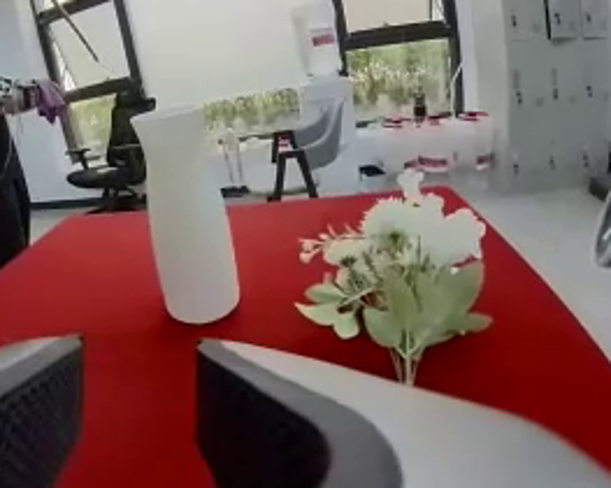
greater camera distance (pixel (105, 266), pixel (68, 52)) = Pixel (68, 52)
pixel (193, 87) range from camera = 2.70 m
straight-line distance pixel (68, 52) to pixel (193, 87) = 1.30 m
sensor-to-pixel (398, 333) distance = 0.30 m
